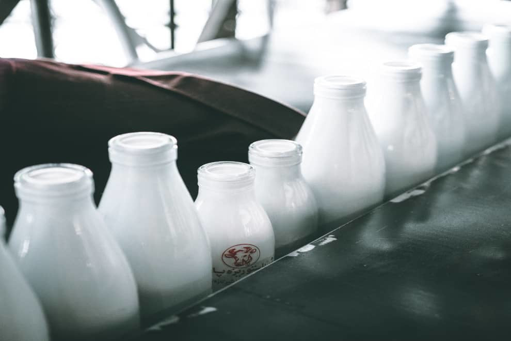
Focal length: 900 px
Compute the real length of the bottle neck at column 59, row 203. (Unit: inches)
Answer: About 2.2 inches
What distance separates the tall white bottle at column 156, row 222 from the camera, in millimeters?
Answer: About 745 millimeters
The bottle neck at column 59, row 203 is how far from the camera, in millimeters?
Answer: About 675 millimeters
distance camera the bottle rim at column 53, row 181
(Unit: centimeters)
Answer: About 68.1 centimeters
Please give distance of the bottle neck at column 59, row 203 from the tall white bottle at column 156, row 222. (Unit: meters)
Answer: About 0.098 meters
